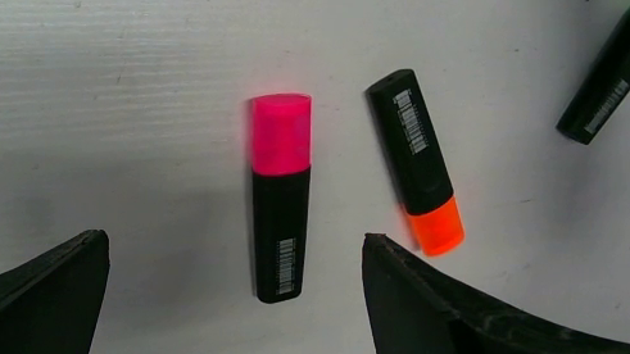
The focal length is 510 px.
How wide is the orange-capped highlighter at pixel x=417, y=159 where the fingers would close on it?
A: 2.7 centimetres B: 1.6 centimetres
A: 2.7 centimetres
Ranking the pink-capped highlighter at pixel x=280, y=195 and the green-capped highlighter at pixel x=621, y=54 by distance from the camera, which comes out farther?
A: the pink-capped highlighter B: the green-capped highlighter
B: the green-capped highlighter
